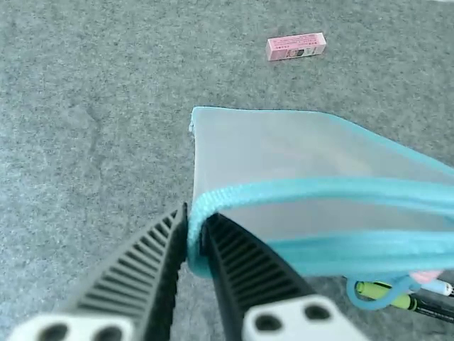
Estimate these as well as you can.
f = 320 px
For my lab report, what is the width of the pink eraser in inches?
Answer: approximately 0.8 inches
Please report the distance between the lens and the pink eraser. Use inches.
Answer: approximately 12.1 inches
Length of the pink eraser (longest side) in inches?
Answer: approximately 2.2 inches
